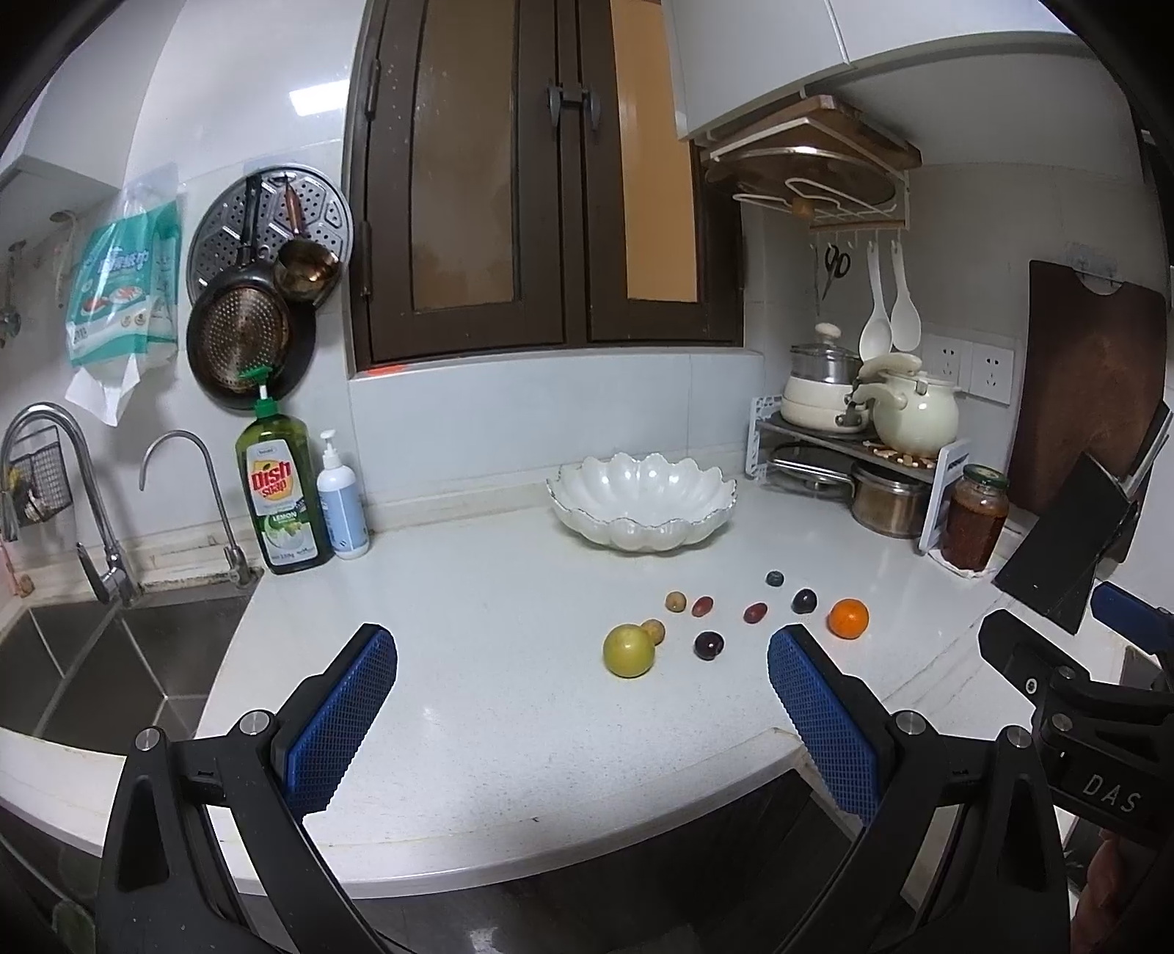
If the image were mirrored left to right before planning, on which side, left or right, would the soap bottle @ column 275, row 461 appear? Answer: right
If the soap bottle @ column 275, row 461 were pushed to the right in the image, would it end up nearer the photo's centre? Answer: yes
